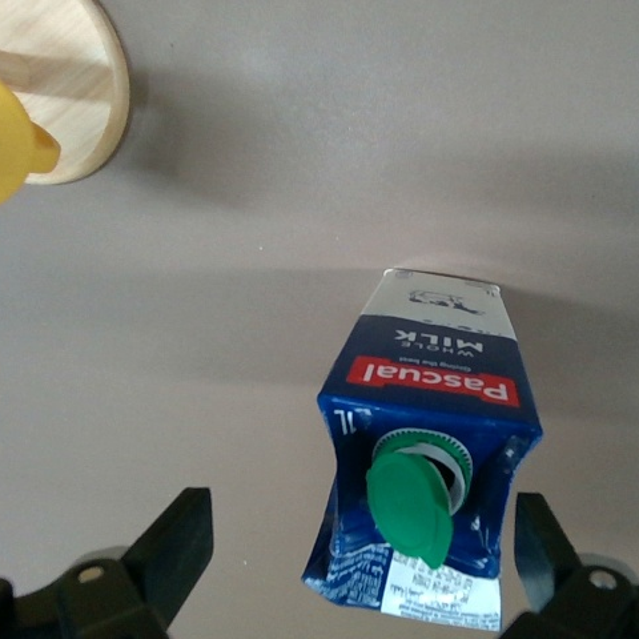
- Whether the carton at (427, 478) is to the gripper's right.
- Yes.
